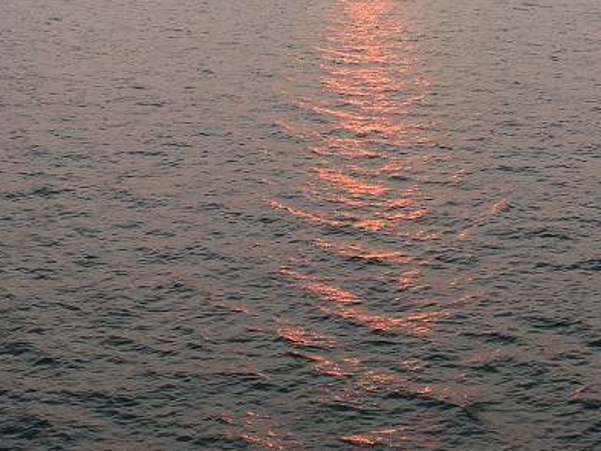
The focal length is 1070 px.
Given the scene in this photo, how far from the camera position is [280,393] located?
76.7ft

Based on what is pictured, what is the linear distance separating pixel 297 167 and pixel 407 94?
1683cm

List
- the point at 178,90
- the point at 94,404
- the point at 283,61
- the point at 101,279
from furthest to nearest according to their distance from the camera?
the point at 283,61 > the point at 178,90 > the point at 101,279 > the point at 94,404

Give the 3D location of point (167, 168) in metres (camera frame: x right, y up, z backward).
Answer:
(-5.08, 2.23, -42.22)

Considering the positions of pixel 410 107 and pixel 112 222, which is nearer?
pixel 112 222

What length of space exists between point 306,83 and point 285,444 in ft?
138

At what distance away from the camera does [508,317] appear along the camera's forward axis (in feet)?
85.7

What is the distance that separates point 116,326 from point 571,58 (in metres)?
45.5

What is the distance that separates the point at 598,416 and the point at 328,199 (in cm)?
1749

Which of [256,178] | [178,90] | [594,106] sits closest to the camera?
[256,178]

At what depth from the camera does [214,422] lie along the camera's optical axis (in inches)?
877

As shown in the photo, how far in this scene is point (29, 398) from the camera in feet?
77.8

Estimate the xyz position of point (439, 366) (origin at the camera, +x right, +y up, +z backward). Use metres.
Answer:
(3.12, -3.12, -24.05)

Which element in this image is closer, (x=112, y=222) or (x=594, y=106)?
(x=112, y=222)

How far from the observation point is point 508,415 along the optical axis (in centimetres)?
2157

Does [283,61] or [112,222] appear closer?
[112,222]

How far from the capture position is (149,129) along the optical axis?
1952 inches

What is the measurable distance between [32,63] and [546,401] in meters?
57.6

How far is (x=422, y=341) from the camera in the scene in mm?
25445

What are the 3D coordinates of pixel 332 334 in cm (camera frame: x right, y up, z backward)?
(81, -259, -2627)

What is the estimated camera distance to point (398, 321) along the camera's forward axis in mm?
26660

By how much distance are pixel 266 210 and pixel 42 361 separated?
12.2m

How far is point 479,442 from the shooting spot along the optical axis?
20737mm
